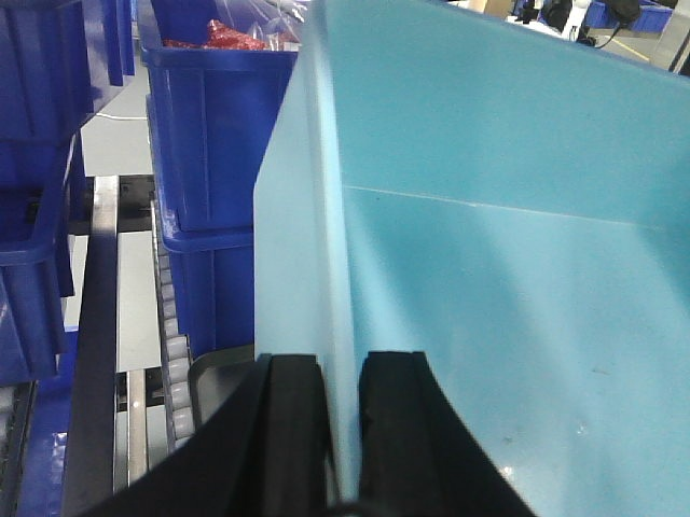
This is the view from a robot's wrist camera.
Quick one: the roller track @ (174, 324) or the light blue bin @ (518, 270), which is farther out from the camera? roller track
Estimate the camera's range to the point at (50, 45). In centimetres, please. 55.2
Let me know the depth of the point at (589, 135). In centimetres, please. 25.6
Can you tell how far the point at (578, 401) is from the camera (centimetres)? 24.1
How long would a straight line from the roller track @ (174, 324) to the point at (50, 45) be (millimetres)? 341
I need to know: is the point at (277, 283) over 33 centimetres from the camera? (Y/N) N.
